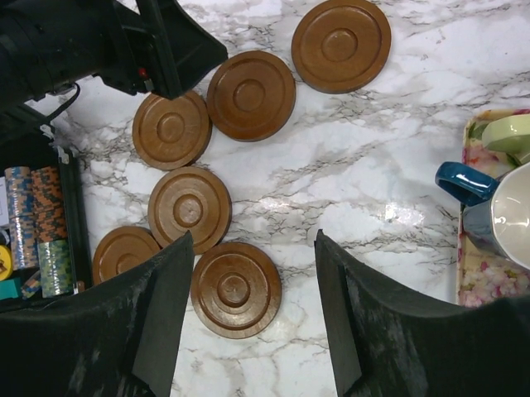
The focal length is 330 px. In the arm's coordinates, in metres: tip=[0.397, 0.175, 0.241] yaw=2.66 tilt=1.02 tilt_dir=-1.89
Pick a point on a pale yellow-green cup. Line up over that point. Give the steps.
Pale yellow-green cup: at (507, 136)
Going straight down, the gripper lands at: (314, 242)
Offset right in the picture ≈ 0.154 m
Offset up in the picture ≈ 0.075 m
Picture right, in the arm's axes = (cos(yaw), sin(yaw)) = (cos(2.66), sin(2.66)) = (-0.886, 0.463)
Picture up, in the arm's axes = (-sin(yaw), cos(yaw)) = (-0.463, -0.886)
Move = offset right · picture right + offset up · picture up = 0.154 · (-0.886, 0.463) + 0.075 · (-0.463, -0.886) = (-0.171, 0.005) m
Goal = tip + move = (0.397, 0.175) + (-0.171, 0.005) = (0.226, 0.180) m
Distance to move = √((-0.171)² + 0.005²) = 0.171 m
Lined up to begin with (within 0.02 m)? 0.171 ≥ 0.02, so no
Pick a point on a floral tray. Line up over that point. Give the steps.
Floral tray: at (486, 277)
Going straight down, the gripper lands at: (314, 242)
Offset right in the picture ≈ 0.167 m
Offset up in the picture ≈ -0.036 m
Picture right, in the arm's axes = (cos(yaw), sin(yaw)) = (cos(2.66), sin(2.66)) = (-0.886, 0.463)
Picture up, in the arm's axes = (-sin(yaw), cos(yaw)) = (-0.463, -0.886)
Move = offset right · picture right + offset up · picture up = 0.167 · (-0.886, 0.463) + (-0.036) · (-0.463, -0.886) = (-0.131, 0.109) m
Goal = tip + move = (0.397, 0.175) + (-0.131, 0.109) = (0.266, 0.284) m
Distance to move = √((-0.131)² + 0.109²) = 0.170 m
Lined up to begin with (within 0.02 m)? 0.170 ≥ 0.02, so no
